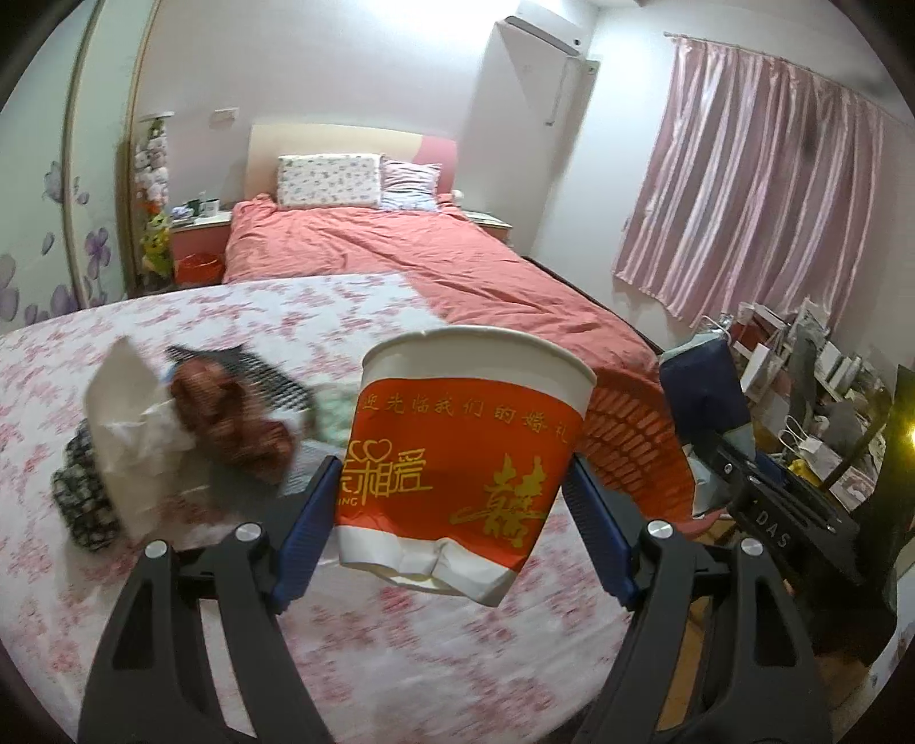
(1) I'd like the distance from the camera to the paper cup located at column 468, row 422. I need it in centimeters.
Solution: 9.9 cm
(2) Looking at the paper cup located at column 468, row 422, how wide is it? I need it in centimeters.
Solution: 6.5 cm
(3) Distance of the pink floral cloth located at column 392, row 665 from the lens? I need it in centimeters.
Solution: 14.0 cm
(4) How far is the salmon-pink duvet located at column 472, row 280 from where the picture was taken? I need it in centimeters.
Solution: 131.8 cm
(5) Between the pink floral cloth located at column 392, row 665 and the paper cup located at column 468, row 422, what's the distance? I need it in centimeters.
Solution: 15.3 cm
